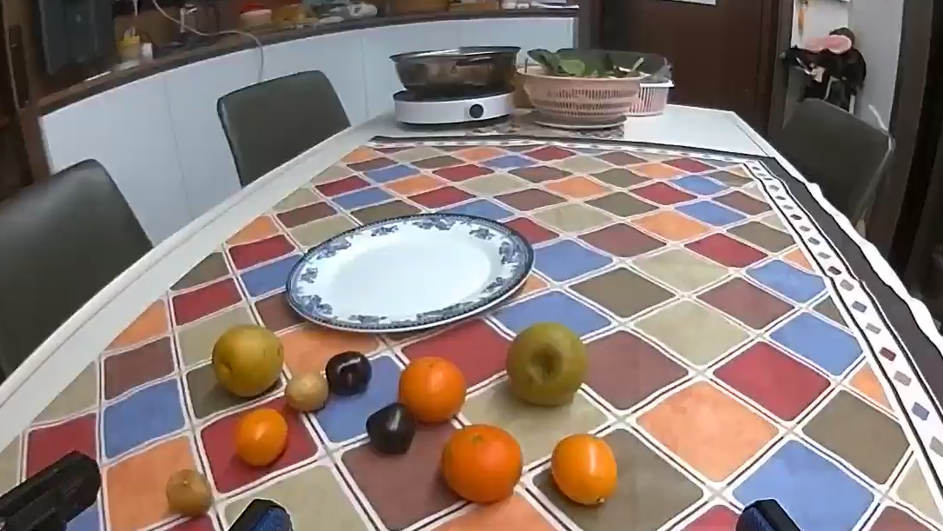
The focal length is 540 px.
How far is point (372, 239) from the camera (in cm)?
52.3
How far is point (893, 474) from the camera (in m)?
0.263
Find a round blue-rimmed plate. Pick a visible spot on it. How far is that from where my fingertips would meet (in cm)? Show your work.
Where the fingertips would meet: pixel (518, 491), depth ≈ 12.9 cm
Round blue-rimmed plate: pixel (436, 268), depth ≈ 47.5 cm
Ahead = object depth - fingertip depth = 47.5 - 12.9 = 34.6 cm
Right of the fingertips ≈ -7.1 cm
Down from the fingertips ≈ -10.4 cm
Straight-line distance = √(ahead² + right² + down²) = √(34.6² + (-7.1)² + (-10.4)²) = 36.8 cm
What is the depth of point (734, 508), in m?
0.256
